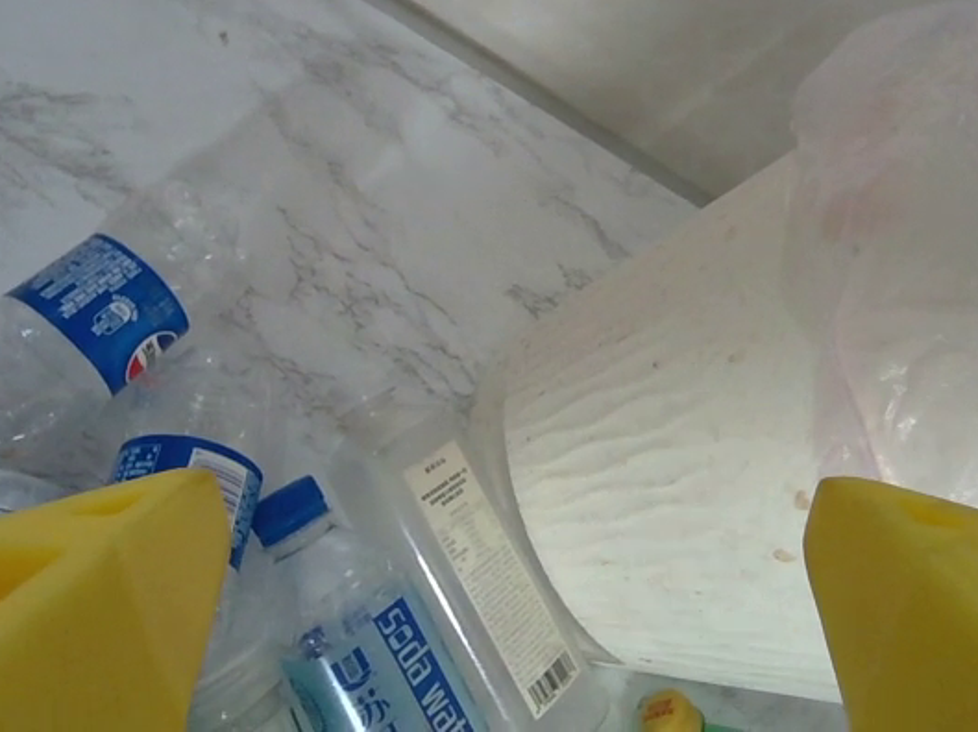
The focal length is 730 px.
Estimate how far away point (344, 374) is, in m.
0.39
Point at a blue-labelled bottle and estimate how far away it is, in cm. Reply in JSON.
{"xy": [370, 666], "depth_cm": 28.8}
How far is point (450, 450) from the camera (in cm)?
34.5
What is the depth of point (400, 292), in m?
0.43
